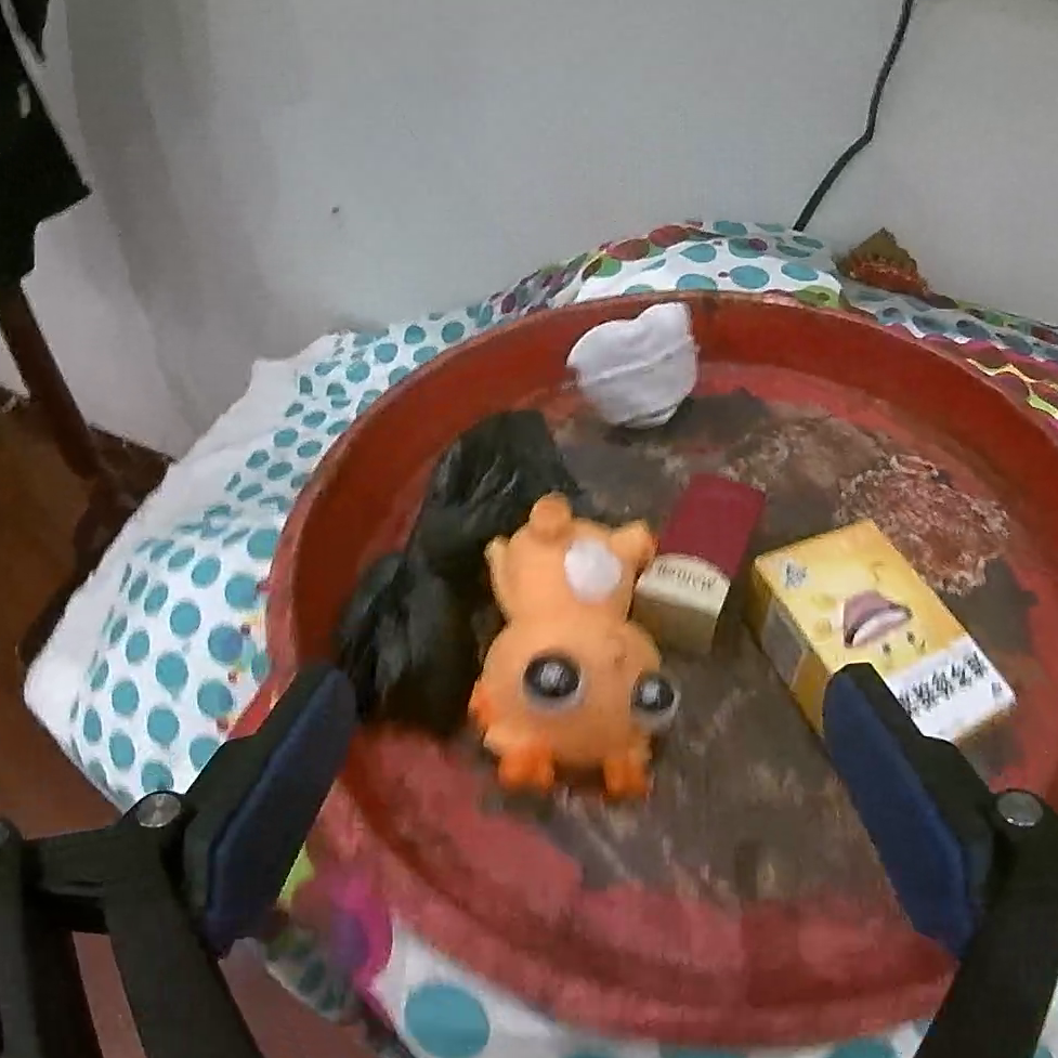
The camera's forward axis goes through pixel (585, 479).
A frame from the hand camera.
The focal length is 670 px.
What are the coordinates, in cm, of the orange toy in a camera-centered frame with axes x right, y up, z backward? (-0.3, -4.3, -17.1)
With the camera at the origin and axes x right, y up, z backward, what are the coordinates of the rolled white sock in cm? (2.0, 4.9, -28.8)
